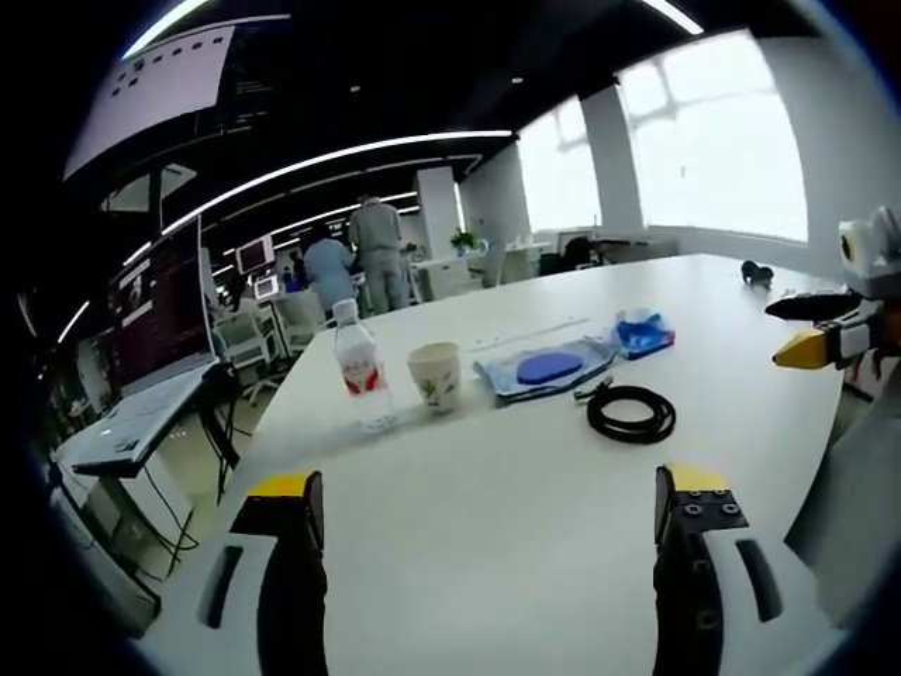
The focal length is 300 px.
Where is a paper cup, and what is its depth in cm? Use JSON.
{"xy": [432, 365], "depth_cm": 36.8}
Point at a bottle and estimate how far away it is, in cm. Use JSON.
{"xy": [355, 344], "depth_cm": 33.8}
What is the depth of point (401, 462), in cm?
31.4
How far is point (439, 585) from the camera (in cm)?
16.9
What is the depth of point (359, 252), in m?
2.439
